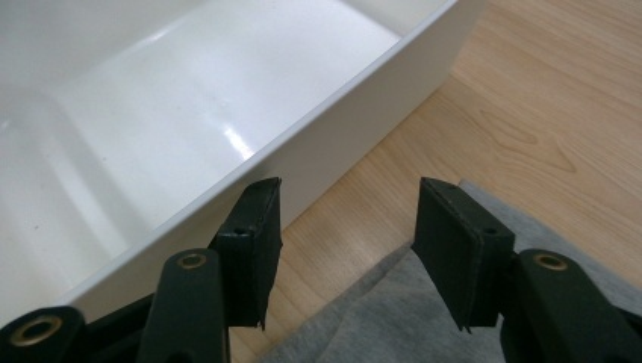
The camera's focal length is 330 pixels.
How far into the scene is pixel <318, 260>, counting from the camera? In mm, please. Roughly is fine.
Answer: 168
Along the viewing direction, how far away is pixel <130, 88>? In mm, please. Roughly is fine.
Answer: 223
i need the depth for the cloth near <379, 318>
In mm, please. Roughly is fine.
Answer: 129
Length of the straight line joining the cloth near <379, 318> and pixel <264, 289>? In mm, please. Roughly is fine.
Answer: 71
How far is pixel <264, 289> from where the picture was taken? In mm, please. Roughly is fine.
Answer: 76
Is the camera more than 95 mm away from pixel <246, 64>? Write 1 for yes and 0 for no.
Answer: 1
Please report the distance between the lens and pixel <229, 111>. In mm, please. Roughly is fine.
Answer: 209
